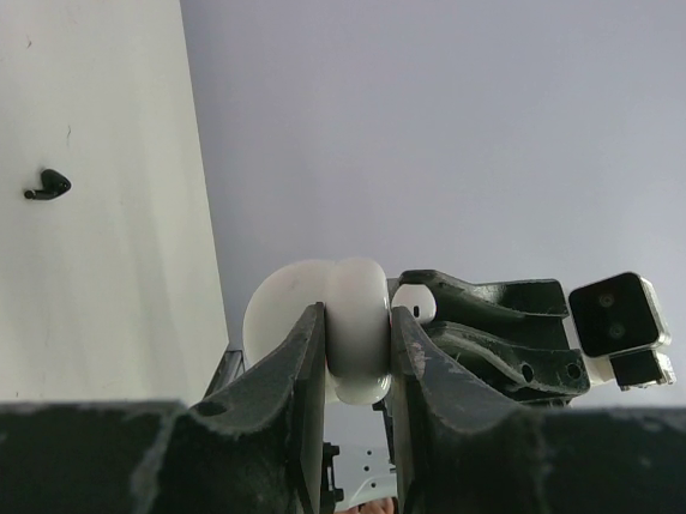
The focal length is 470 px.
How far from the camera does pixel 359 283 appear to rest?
0.466 ft

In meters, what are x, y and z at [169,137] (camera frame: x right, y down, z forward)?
(-0.201, -0.139, 0.550)

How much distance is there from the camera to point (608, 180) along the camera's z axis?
2.565 ft

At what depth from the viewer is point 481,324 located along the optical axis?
0.214 meters

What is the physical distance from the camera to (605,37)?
2.391 ft

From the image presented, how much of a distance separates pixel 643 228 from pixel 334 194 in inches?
21.83

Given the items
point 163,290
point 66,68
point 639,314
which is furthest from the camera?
point 163,290

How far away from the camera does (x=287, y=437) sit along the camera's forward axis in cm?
6.7

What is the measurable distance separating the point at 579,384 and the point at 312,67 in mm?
637

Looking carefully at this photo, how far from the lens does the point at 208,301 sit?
654mm

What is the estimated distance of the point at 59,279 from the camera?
299mm

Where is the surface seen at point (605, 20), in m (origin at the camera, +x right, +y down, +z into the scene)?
(0.422, -0.381, 0.723)

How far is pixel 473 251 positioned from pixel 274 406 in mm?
765

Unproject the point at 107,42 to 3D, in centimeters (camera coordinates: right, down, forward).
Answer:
(-19.8, -18.1, 39.9)

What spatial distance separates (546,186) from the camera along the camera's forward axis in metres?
0.780

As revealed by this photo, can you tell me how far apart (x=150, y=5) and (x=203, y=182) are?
243 mm

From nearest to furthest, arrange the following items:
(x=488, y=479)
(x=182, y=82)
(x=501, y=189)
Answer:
1. (x=488, y=479)
2. (x=182, y=82)
3. (x=501, y=189)

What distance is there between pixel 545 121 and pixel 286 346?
0.776 meters

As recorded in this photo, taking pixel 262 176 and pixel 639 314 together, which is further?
pixel 262 176

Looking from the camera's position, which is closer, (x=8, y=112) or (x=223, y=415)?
(x=223, y=415)

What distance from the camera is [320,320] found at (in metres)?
0.130

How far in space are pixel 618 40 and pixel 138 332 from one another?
817 millimetres

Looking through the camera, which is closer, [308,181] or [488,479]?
[488,479]
